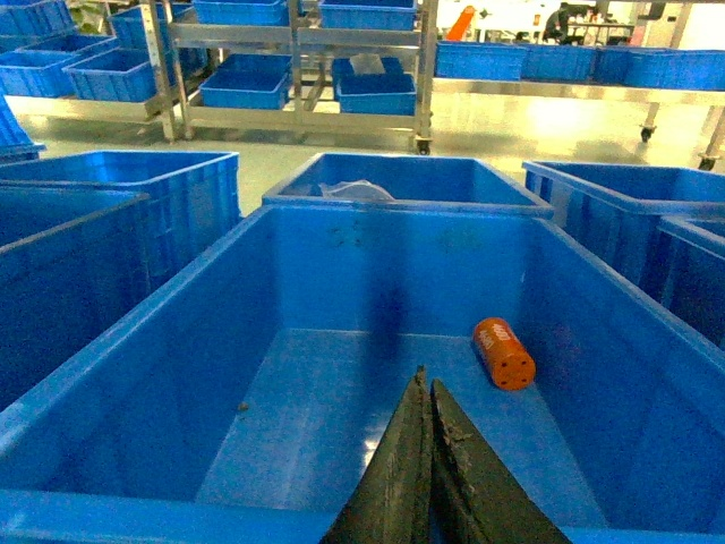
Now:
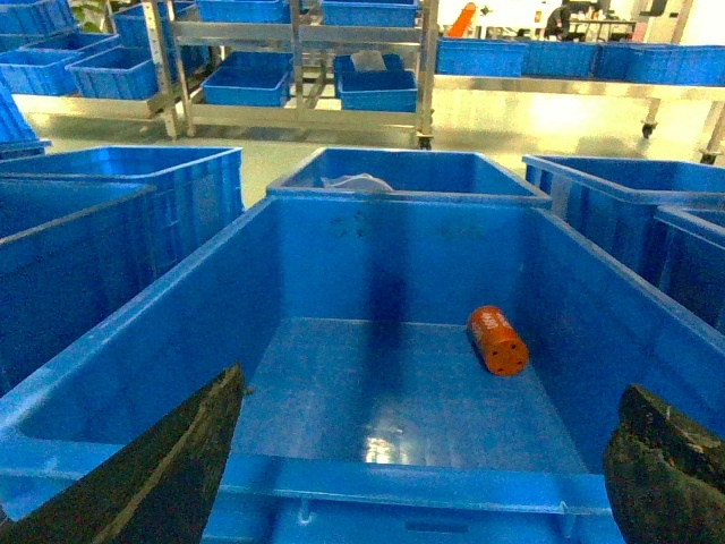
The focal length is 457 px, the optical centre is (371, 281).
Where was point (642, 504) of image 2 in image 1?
on the gripper
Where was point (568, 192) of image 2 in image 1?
[568, 199]
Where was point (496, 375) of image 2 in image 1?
[502, 390]
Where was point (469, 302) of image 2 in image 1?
[472, 313]
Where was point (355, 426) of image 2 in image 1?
[351, 445]
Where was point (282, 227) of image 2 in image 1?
[278, 236]
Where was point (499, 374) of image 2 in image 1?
[505, 388]
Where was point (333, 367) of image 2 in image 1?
[330, 382]
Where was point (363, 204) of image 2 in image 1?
[361, 214]
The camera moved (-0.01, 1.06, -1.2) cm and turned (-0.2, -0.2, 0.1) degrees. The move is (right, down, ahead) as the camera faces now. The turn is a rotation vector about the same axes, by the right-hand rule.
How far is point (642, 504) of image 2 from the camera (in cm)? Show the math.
Same point in image 1: it moves with the camera, so can't triangulate
Depth ≈ 8.3 cm
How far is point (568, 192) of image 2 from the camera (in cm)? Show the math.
Same point in image 1: (568, 199)
Lens distortion: small
Corrected for the turn = (568, 199) rotated by (0.2, 0.2, -0.1) degrees = (570, 197)
Shift in y = 197 − 192 = 5 px, too small to triangulate
Depth ≈ 75.4 cm
